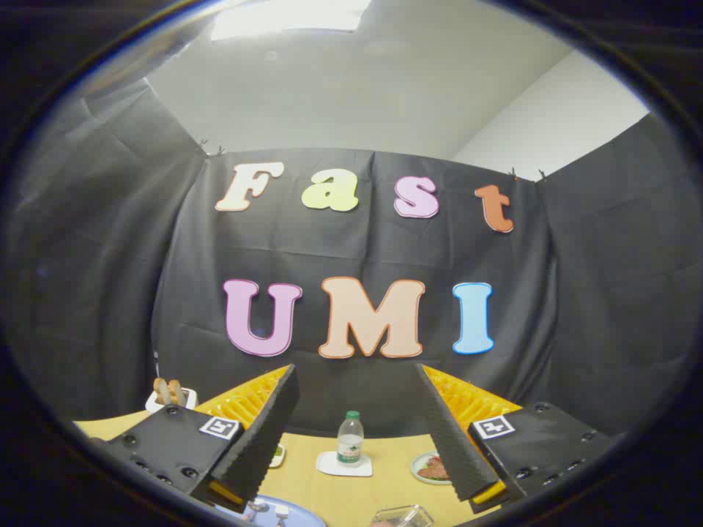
Relative to the camera, point (360,126) sits at a depth of 1873 mm.
The z-distance from the camera to point (309,243) is 845 mm.
The camera depth at point (490,182) is 977 mm.
The camera is separated from point (161,230) by 802 mm.
Straight-line distance, point (309,243) to point (362,185): 357 mm.
Point (232,206) has a depth from the camera of 905 mm.
Point (463,195) is at a depth of 936 mm.
The depth of point (362,185) is 941 mm.
